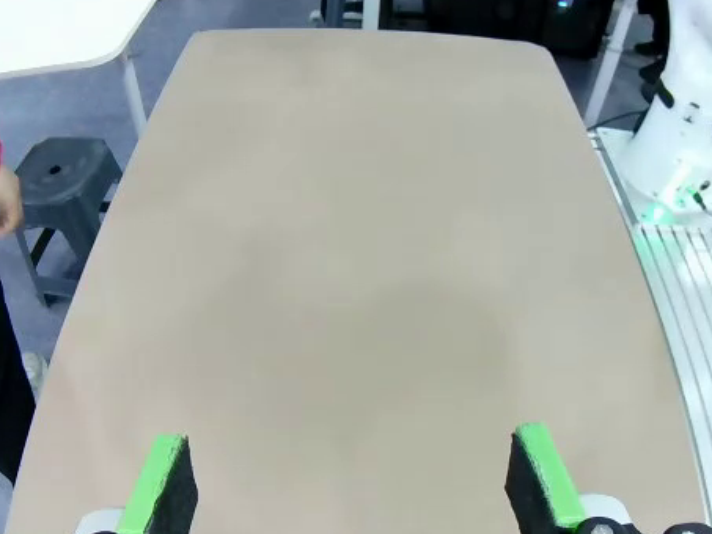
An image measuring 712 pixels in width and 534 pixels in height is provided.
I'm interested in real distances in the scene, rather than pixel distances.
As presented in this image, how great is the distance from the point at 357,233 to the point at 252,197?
129 millimetres

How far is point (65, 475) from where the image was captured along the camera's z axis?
0.411 m

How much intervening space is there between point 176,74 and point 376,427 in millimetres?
619

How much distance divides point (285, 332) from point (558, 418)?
257 millimetres

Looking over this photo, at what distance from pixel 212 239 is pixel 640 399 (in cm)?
45.4

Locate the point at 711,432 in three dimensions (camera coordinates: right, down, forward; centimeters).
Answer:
(44.8, 20.4, 60.0)

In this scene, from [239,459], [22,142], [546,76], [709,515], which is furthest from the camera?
[22,142]

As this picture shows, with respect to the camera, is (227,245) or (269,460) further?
(227,245)

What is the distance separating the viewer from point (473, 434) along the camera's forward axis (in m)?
0.455

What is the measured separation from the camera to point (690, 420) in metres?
0.613

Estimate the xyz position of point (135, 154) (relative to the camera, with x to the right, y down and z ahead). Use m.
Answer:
(-0.277, -0.144, 0.676)

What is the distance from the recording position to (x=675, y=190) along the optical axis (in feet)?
2.659

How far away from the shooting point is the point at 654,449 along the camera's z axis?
0.443m

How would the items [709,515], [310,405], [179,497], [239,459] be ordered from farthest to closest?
1. [709,515]
2. [310,405]
3. [239,459]
4. [179,497]

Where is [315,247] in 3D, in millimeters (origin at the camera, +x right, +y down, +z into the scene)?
(-42, -20, 581)

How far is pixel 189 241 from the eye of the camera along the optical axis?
0.582 m

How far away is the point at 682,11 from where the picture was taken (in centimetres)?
66.8

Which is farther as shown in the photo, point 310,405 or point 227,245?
point 227,245

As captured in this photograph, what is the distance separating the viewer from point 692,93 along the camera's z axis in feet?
2.331

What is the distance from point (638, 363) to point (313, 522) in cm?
33.7

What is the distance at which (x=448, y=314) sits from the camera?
0.532 metres

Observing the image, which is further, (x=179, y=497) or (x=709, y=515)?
(x=709, y=515)

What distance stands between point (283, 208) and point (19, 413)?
69.0 cm
